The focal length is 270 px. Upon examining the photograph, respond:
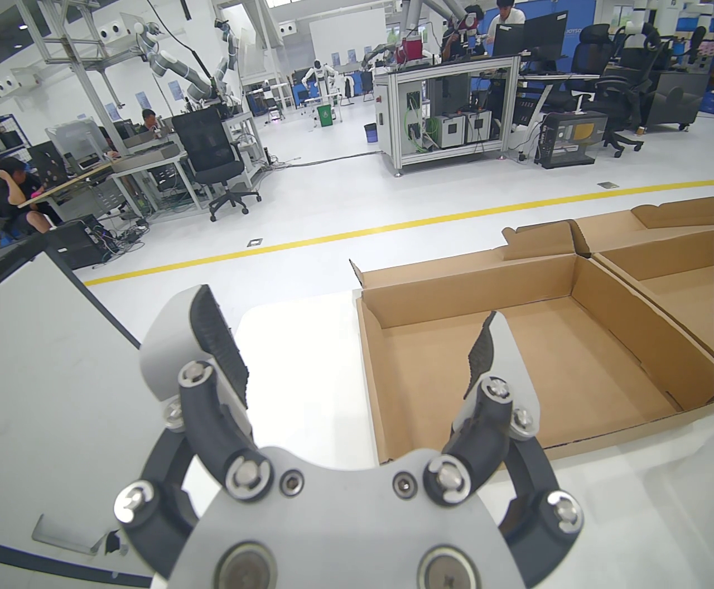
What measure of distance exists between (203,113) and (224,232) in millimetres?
1237

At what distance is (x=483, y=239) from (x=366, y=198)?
3.959 feet

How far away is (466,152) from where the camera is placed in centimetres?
272.1

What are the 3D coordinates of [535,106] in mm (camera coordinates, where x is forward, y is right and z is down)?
(2467, 1847, -1890)

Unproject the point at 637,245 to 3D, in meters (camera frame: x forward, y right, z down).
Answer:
(0.349, 0.411, -0.075)

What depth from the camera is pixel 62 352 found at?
15.00 inches

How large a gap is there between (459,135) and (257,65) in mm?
4283

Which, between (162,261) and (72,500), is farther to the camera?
(162,261)

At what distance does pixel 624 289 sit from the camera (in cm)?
29.6

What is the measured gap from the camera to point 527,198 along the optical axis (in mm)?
2057

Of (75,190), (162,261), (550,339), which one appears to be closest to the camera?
(550,339)

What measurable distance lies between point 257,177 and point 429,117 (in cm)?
225.4

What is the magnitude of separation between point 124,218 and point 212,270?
95.33 inches

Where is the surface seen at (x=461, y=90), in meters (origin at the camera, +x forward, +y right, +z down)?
(2.820, 1.252, -2.298)

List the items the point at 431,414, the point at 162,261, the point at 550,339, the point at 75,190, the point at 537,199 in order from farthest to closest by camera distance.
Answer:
the point at 75,190 → the point at 162,261 → the point at 537,199 → the point at 550,339 → the point at 431,414

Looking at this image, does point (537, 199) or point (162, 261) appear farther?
point (162, 261)

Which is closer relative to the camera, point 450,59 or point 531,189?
point 531,189

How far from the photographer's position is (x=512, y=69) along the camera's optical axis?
234.2 centimetres

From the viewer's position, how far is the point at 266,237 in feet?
7.57

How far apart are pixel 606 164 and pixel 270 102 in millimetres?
6157

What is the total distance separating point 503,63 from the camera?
7.608 ft

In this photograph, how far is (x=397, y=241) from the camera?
191.2 cm

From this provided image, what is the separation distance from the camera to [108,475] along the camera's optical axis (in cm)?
40.4
